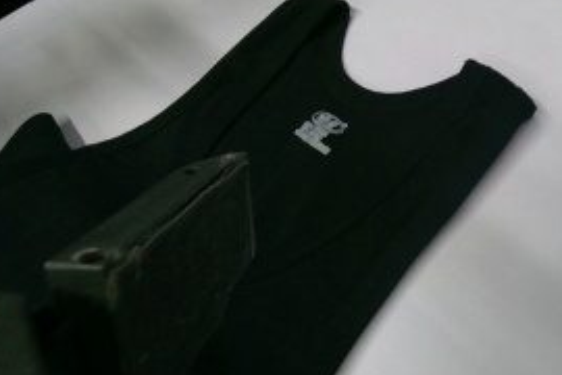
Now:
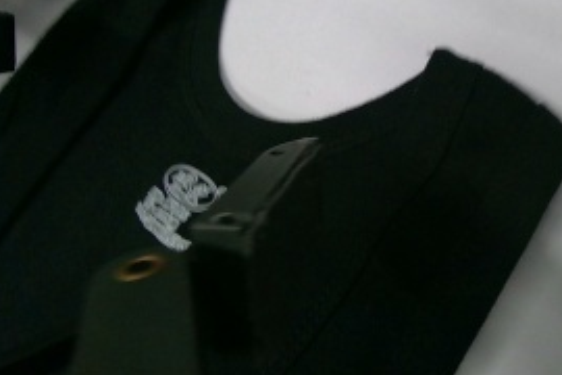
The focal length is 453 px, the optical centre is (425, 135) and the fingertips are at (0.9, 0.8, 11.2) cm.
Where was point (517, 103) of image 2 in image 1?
[506, 85]
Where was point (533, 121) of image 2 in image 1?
[514, 95]
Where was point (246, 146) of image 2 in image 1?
[358, 103]
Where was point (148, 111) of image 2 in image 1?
[301, 83]
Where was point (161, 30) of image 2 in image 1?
[308, 42]
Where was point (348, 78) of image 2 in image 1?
[417, 73]
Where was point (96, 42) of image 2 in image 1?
[270, 46]
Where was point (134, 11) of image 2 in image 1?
[293, 31]
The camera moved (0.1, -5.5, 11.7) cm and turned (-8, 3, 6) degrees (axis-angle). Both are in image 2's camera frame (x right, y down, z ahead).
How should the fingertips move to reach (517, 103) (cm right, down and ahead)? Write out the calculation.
Same point in image 1: (506, 85)
Lens distortion: small
With the camera's turn undone = (506, 85) rotated by (8, -3, -6) degrees = (474, 13)
Disparity in y = 13 - 103 = -90 px
Pixels from centre = 13 - 135 = -122 px
Depth = (focal length * move down - pixels from centre * move ahead) / disparity = (453 * (-5.5) - (-122) * 11.7) / (-90) = (-2491.5 - (-1427.4)) / (-90) = -1064.1 / (-90) = 11.8 cm
Right of the camera = (x - centre x) * depth / focal length = (517 - 425) * 11.8 / 453 = 2.4 cm
Down from the camera = (y - centre y) * depth / focal length = (103 - 135) * 11.8 / 453 = -0.8 cm
From the fingertips = (right, down, depth) - fingertips = (2.4, -0.8, 11.8) - (0.9, 0.8, 11.2) = (1.5, -1.6, 0.6) cm
Between the fingers? maybe
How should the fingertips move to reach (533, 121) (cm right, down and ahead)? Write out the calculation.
Same point in image 1: (514, 95)
Lens distortion: small
With the camera's turn undone = (514, 95) rotated by (8, -3, -6) degrees = (483, 23)
Disparity in y = 23 - 121 = -98 px
Pixels from centre = 23 - 135 = -112 px
Depth = (focal length * move down - pixels from centre * move ahead) / disparity = (453 * (-5.5) - (-112) * 11.7) / (-98) = (-2491.5 - (-1310.4)) / (-98) = -1181.1 / (-98) = 12.1 cm
Right of the camera = (x - centre x) * depth / focal length = (533 - 425) * 12.1 / 453 = 2.9 cm
Down from the camera = (y - centre y) * depth / focal length = (121 - 135) * 12.1 / 453 = -0.4 cm
From the fingertips = (right, down, depth) - fingertips = (2.9, -0.4, 12.1) - (0.9, 0.8, 11.2) = (2.0, -1.2, 0.9) cm
Between the fingers? maybe
